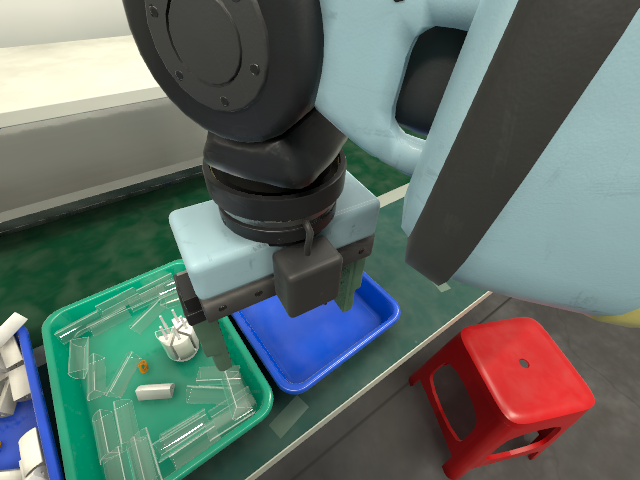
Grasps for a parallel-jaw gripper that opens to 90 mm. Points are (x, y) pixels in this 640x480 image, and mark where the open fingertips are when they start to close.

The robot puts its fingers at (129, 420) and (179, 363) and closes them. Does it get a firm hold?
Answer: No

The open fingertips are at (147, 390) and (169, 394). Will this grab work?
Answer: No

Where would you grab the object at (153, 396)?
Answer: [[127, 389], [184, 391]]

